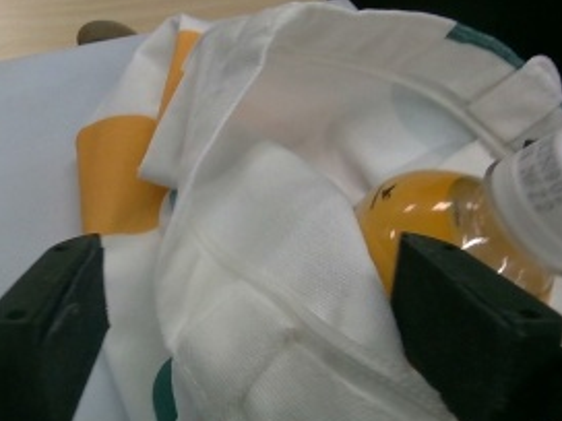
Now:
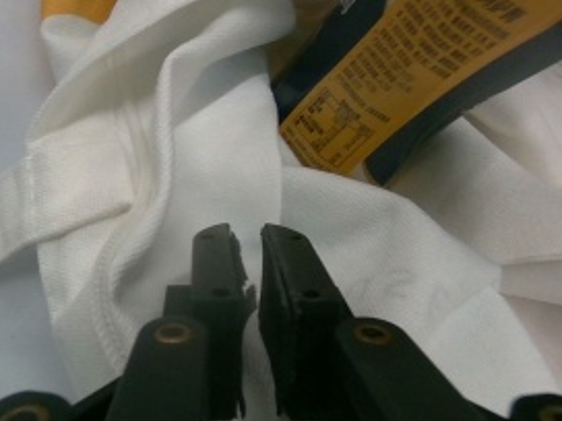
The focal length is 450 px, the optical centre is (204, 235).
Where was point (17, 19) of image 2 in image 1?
[55, 226]
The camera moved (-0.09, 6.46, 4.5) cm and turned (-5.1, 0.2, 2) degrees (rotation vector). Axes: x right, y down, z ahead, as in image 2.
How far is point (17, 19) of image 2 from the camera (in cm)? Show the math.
Same point in image 1: (55, 226)
Lens distortion: small
Corrected for the turn = (55, 226) rotated by (5.1, -0.2, -2) degrees = (52, 191)
Shift in y = 191 - 19 = 172 px
Pixels from centre = 191 - 235 = -44 px
Depth = (focal length * move down - pixels from centre * move ahead) / shift = (450 * 6.46 - (-44) * 4.5) / 172 = (2907 - (-198)) / 172 = 3105 / 172 = 18.1 cm
